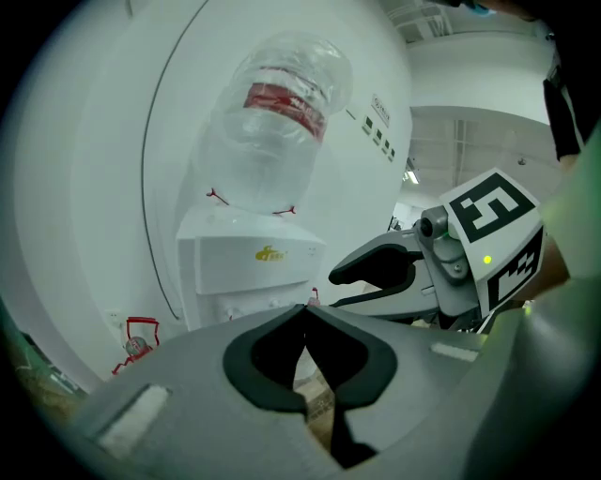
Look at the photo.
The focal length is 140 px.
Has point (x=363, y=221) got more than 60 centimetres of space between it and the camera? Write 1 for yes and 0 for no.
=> 1
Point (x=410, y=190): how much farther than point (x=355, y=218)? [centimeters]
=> 381.9 centimetres
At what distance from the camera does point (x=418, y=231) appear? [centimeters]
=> 11.8 centimetres
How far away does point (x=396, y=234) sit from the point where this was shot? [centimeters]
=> 14.5 centimetres
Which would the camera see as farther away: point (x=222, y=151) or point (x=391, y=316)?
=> Point (x=222, y=151)
